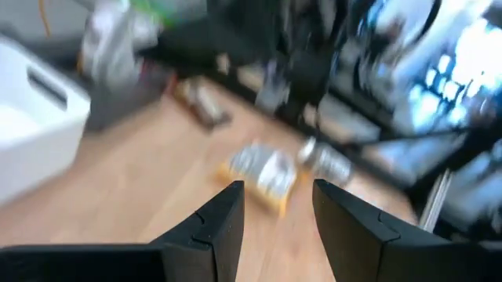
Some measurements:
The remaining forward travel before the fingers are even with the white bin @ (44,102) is 0.177 m.
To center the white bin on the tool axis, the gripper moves 0.240 m to the left and 0.004 m up.
